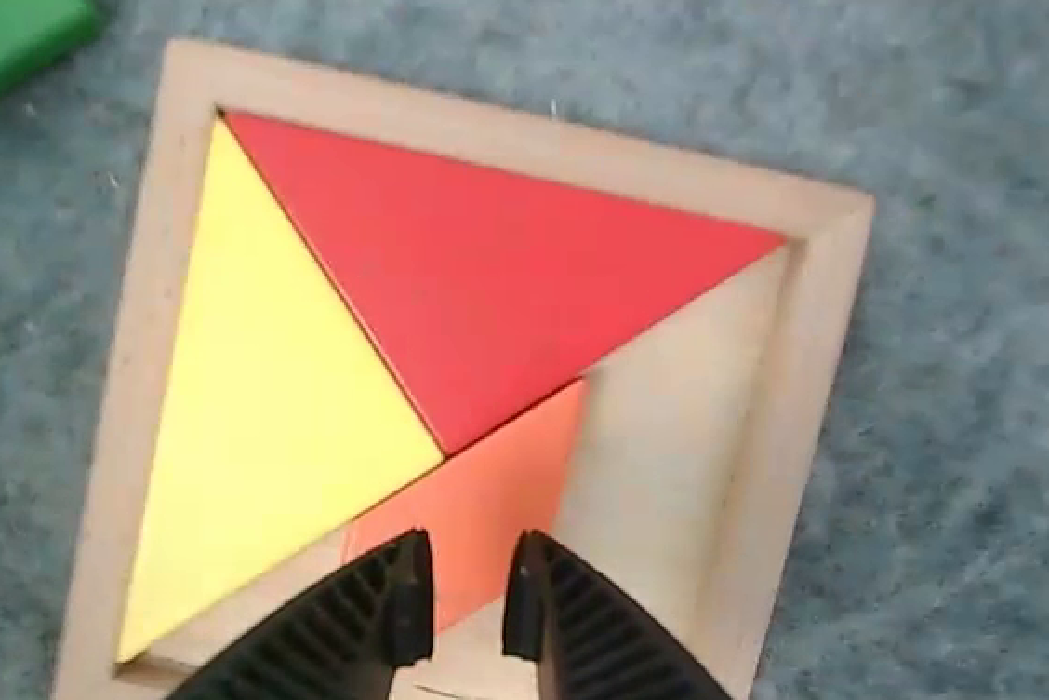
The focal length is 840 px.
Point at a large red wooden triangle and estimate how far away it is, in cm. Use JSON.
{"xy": [482, 276], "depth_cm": 14.7}
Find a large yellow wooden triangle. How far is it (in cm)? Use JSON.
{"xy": [257, 434], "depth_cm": 15.0}
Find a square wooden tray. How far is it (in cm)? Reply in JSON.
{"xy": [813, 410], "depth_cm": 15.3}
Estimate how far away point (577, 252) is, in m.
0.147
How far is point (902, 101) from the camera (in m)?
0.150
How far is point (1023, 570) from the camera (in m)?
0.158
